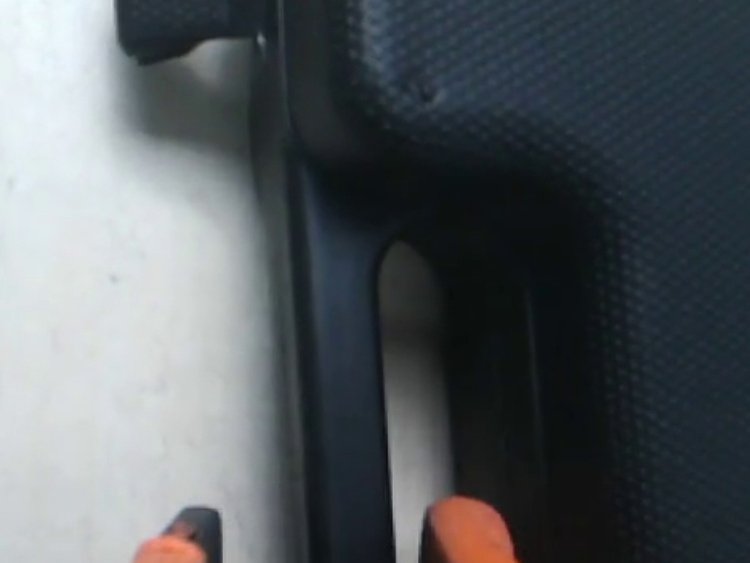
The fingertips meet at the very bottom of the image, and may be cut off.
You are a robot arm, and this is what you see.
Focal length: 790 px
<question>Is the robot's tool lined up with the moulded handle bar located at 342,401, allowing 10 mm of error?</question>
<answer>no</answer>
